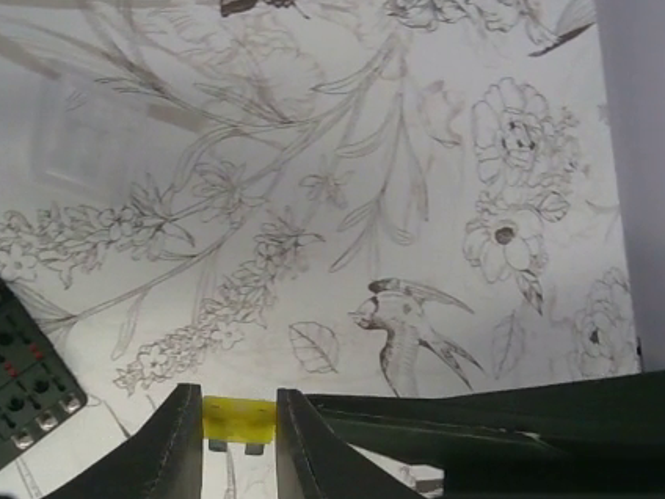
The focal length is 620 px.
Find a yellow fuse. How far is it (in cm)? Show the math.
Position in the image: (237, 421)
Edges: (237, 441), (240, 398)
Size in pixels = sqrt((240 - 237)**2 + (441 - 398)**2) = 43 px
Physical size ~ 1.1 cm
Distance from the camera = focal length * physical size / size in pixels = 620 * 1.1 / 43 = 15.9 cm
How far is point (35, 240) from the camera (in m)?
0.331
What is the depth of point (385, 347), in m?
0.450
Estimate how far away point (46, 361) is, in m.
0.316
